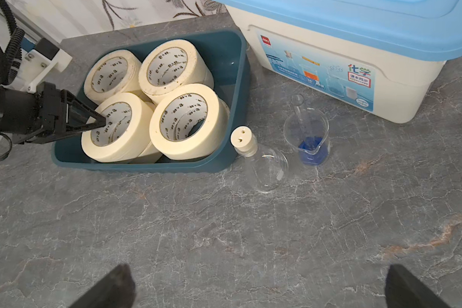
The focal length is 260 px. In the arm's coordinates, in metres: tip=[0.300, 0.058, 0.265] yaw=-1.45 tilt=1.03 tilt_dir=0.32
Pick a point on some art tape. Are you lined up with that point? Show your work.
Art tape: at (198, 146)
Going straight down, the gripper lands at: (325, 292)
Gap right in the image ≈ -0.150 m
Gap up in the image ≈ 0.167 m
Image right, in the arm's axes = (cos(yaw), sin(yaw)) = (cos(-1.45), sin(-1.45)) = (0.121, -0.993)
Image up, in the arm's axes = (-sin(yaw), cos(yaw)) = (0.993, 0.121)
Move = gap right × image right + gap up × image up = -0.150 × (0.121, -0.993) + 0.167 × (0.993, 0.121) = (0.148, 0.169) m
New position = tip + move = (0.300, 0.058) + (0.148, 0.169) = (0.448, 0.227) m
Distance to move = √(0.148² + 0.169²) = 0.225 m
Lined up (within 0.02 m)? 0.225 ≥ 0.02, so no
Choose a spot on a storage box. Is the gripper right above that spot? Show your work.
Storage box: at (143, 166)
Going straight down, the gripper lands at: (325, 292)
Gap right in the image ≈ -0.245 m
Gap up in the image ≈ 0.153 m
Image right, in the arm's axes = (cos(yaw), sin(yaw)) = (cos(-1.45), sin(-1.45)) = (0.121, -0.993)
Image up, in the arm's axes = (-sin(yaw), cos(yaw)) = (0.993, 0.121)
Move = gap right × image right + gap up × image up = -0.245 × (0.121, -0.993) + 0.153 × (0.993, 0.121) = (0.122, 0.262) m
New position = tip + move = (0.300, 0.058) + (0.122, 0.262) = (0.422, 0.320) m
Distance to move = √(0.122² + 0.262²) = 0.289 m
Lined up (within 0.02 m)? 0.289 ≥ 0.02, so no
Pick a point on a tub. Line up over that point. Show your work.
Tub: at (359, 11)
Going straight down, the gripper lands at: (325, 292)
Gap right in the image ≈ 0.075 m
Gap up in the image ≈ 0.211 m
Image right, in the arm's axes = (cos(yaw), sin(yaw)) = (cos(-1.45), sin(-1.45)) = (0.121, -0.993)
Image up, in the arm's axes = (-sin(yaw), cos(yaw)) = (0.993, 0.121)
Move = gap right × image right + gap up × image up = 0.075 × (0.121, -0.993) + 0.211 × (0.993, 0.121) = (0.219, -0.049) m
New position = tip + move = (0.300, 0.058) + (0.219, -0.049) = (0.519, 0.009) m
Distance to move = √(0.219² + (-0.049)²) = 0.224 m
Lined up before moving (within 0.02 m)? 0.224 ≥ 0.02, so no
